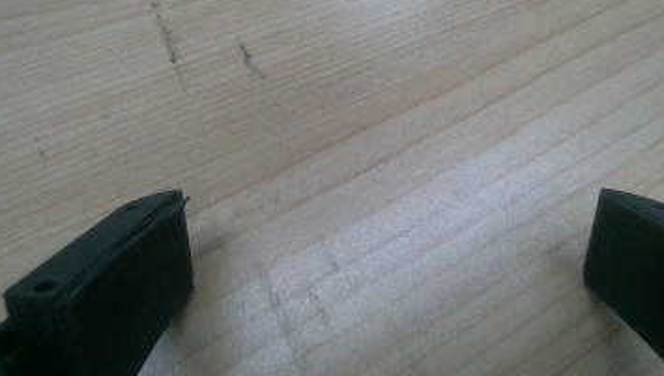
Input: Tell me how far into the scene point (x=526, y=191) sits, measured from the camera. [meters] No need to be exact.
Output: 0.10 metres
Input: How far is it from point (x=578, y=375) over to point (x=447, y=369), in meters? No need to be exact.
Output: 0.03 metres
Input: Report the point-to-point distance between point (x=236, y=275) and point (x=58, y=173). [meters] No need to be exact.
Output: 0.06 metres
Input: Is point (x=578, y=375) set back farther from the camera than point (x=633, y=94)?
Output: no
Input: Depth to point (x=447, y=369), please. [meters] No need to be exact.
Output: 0.09 metres
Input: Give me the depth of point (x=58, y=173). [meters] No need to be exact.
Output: 0.11 metres
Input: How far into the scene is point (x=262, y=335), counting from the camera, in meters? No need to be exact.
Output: 0.09 metres
